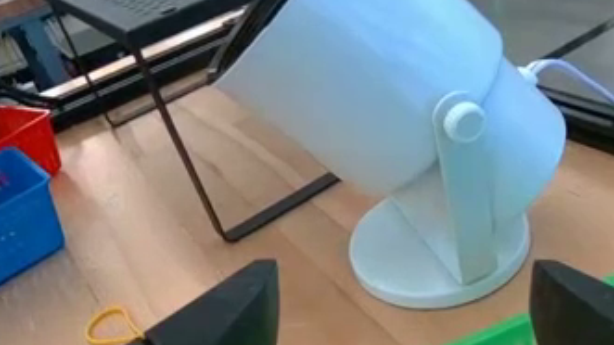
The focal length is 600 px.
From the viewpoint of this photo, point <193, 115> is sixty-three centimetres away.
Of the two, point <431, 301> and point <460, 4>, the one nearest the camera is point <460, 4>.
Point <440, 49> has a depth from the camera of twenty-four centimetres.
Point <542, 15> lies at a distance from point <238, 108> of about two hundred thirty-nine centimetres.
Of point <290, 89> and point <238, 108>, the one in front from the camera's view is point <290, 89>.
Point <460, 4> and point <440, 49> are three centimetres apart.
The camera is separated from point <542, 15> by two hundred sixty-three centimetres.
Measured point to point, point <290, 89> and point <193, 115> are forty centimetres apart.
